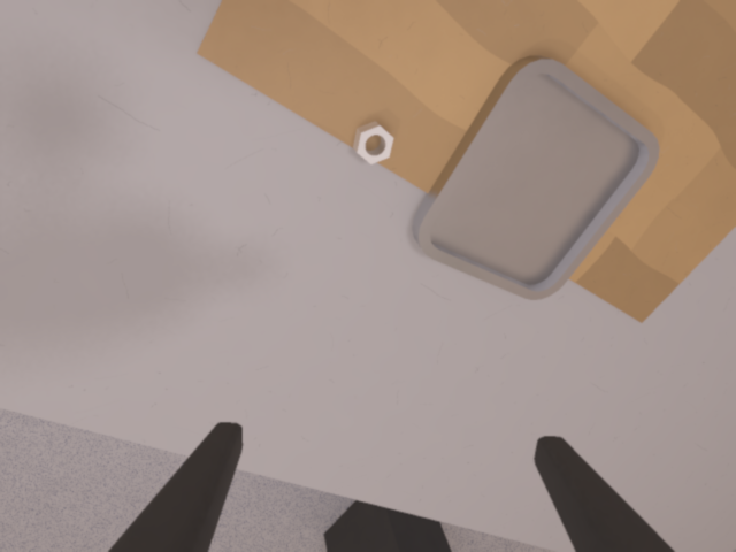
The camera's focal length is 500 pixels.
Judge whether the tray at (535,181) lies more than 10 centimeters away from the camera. yes
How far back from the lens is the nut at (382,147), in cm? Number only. 28.8
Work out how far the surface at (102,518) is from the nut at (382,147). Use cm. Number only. 152.0
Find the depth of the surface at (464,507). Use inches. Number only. 20.6
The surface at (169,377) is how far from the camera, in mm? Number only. 344
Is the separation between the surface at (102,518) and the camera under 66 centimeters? no
